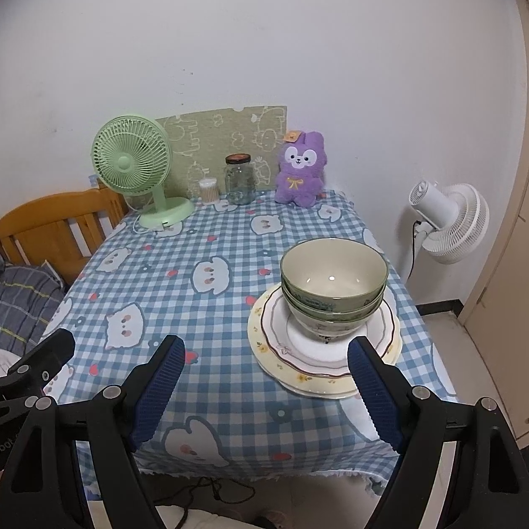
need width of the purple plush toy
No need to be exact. roughly 5 inches
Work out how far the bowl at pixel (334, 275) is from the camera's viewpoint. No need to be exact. That's 13 inches.
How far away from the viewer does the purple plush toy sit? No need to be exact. Around 26 inches.
